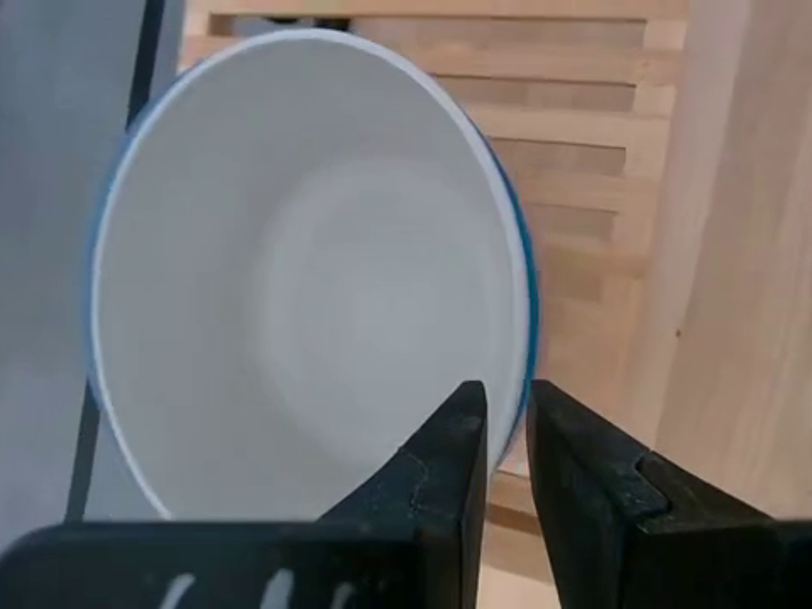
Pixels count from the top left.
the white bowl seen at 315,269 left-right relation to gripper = left
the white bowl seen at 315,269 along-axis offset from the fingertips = 11.5 centimetres
